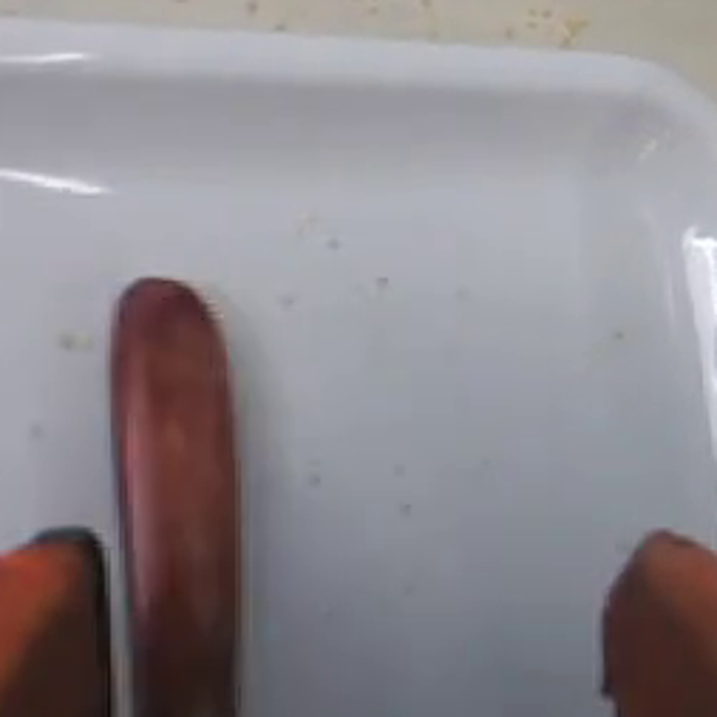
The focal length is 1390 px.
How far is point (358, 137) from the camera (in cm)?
19.8
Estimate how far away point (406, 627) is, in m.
0.19
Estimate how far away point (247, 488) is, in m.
0.18
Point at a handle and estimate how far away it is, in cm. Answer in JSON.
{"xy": [174, 582], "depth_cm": 16.4}
